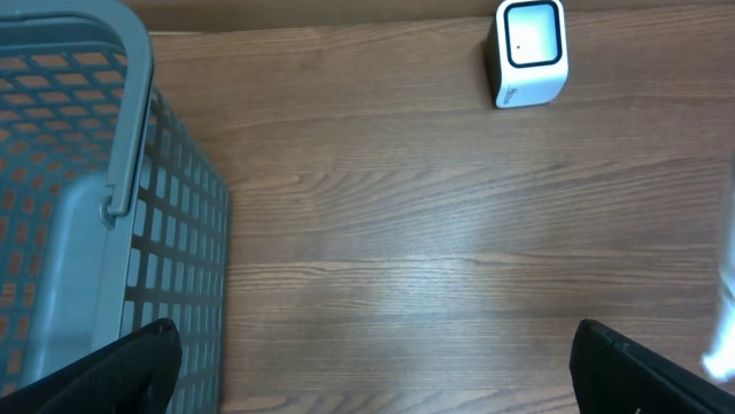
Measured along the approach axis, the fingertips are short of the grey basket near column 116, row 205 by five inches.
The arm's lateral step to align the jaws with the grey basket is six inches to the left.
